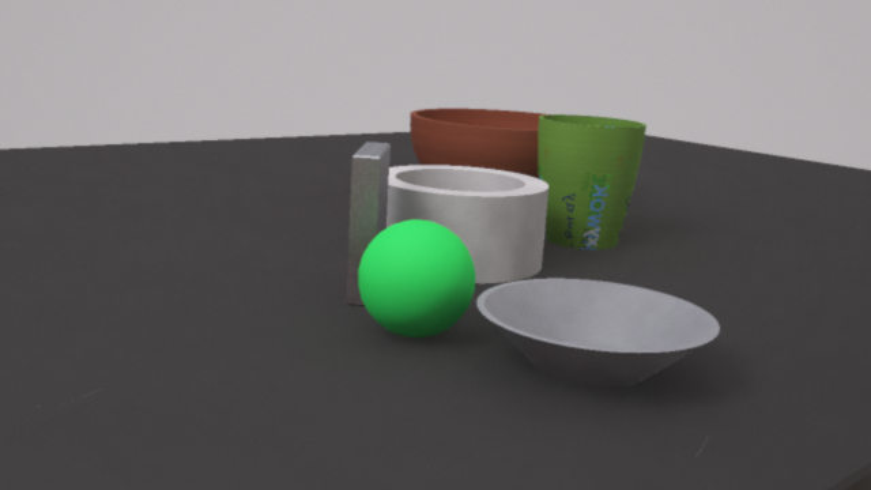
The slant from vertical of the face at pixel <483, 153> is 11°.
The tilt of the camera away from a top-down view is 77°.
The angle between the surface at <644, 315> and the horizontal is 43°.
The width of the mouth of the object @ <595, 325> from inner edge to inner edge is 9.2 cm.
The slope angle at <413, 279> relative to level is 76°.
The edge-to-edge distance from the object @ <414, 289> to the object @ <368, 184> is 1.6 cm.
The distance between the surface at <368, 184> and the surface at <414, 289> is 7.5 cm.
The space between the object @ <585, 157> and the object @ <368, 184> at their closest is 14.1 cm.
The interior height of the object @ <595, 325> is 2.1 cm.
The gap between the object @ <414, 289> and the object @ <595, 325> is 0.6 cm.
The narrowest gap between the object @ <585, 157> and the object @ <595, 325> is 16.4 cm.
